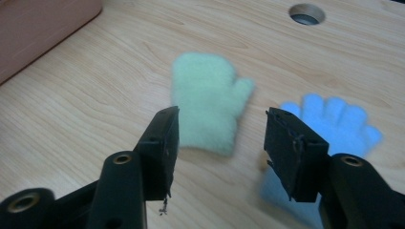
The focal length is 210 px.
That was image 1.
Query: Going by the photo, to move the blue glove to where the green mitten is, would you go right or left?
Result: Left.
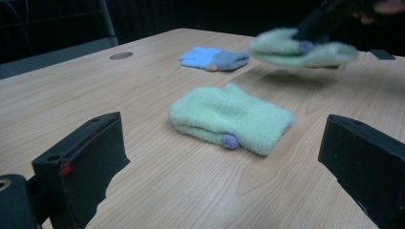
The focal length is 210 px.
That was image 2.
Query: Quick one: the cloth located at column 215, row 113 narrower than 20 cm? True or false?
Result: True.
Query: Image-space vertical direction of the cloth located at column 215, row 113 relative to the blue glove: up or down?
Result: Down.
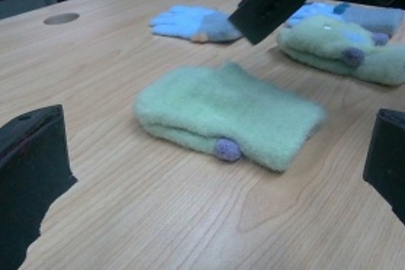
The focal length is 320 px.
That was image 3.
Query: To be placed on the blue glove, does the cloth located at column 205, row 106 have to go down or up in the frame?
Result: Up.
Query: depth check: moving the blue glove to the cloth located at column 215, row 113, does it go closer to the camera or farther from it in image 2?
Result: Closer.
